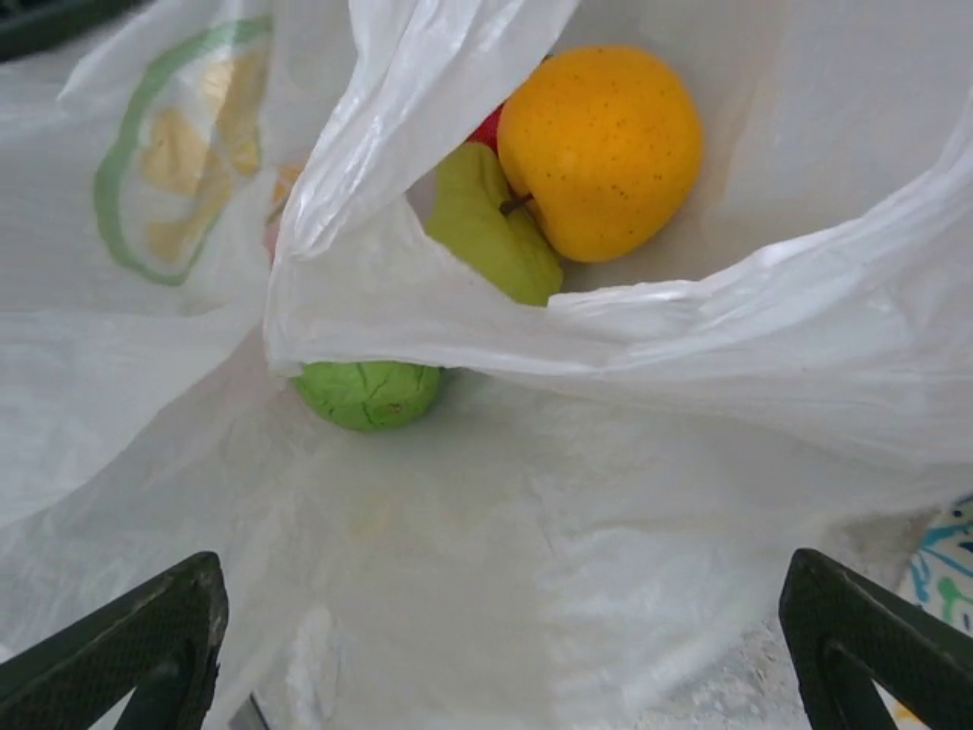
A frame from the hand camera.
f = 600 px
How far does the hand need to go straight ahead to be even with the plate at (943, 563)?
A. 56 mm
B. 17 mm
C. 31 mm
A
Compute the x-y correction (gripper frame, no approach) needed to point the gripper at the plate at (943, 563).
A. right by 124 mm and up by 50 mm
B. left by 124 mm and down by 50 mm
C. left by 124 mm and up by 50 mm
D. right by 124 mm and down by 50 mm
D
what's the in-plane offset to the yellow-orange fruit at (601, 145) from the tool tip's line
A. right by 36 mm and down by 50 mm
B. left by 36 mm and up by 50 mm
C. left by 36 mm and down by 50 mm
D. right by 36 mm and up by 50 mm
D
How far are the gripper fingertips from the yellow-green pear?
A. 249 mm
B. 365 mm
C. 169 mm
C
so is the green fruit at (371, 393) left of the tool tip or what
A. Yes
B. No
A
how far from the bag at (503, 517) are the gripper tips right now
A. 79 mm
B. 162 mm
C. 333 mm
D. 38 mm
B
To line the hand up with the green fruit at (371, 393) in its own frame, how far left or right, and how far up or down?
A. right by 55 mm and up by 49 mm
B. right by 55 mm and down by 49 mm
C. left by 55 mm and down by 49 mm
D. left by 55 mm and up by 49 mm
C
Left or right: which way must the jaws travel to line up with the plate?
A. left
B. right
B
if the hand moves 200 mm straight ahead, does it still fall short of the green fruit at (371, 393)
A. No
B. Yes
A
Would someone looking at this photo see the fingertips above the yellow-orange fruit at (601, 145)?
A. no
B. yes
A
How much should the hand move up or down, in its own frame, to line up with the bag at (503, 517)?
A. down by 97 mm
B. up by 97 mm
A
